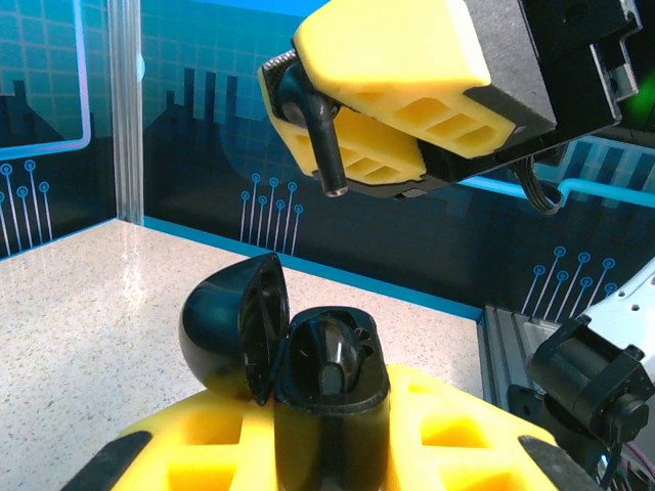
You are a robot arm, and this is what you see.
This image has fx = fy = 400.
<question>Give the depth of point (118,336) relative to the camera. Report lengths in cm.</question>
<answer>Looks like 47.9 centimeters.</answer>
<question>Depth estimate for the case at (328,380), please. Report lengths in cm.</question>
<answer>Roughly 6.4 centimeters.</answer>
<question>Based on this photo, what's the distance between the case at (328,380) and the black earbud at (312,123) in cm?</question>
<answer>They're about 5.5 centimeters apart.</answer>
